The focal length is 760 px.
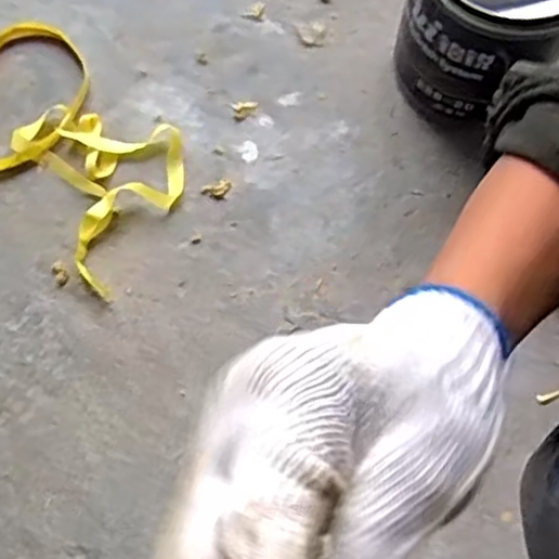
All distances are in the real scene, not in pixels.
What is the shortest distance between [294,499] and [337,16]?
0.700 metres

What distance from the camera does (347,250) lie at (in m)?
0.704

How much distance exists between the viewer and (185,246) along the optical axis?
0.701 meters

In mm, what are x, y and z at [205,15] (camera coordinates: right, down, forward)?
(-76, -270, 781)

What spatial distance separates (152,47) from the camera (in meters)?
0.772

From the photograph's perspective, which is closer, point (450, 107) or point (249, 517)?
point (249, 517)

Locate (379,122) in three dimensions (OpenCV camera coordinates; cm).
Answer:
(9.9, -15.4, 75.1)

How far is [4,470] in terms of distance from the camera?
64.5 cm

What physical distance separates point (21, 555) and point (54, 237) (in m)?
0.277

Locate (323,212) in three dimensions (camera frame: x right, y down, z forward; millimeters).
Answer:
(41, -63, 721)

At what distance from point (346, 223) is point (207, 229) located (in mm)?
130

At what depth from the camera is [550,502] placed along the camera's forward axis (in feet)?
1.075

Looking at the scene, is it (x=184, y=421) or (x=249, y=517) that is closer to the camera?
(x=249, y=517)

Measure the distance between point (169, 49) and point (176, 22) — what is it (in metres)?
0.031

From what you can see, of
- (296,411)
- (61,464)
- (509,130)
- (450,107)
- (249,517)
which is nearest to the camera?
(249,517)

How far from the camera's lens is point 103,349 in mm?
668

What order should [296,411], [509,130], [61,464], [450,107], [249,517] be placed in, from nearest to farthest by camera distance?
[249,517] → [296,411] → [509,130] → [61,464] → [450,107]

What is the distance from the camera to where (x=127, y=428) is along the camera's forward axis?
65.7cm

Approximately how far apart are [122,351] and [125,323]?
0.027 m

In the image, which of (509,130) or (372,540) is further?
(509,130)

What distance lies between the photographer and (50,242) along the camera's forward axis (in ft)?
2.315

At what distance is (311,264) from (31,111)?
321mm

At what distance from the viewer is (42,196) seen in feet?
2.370
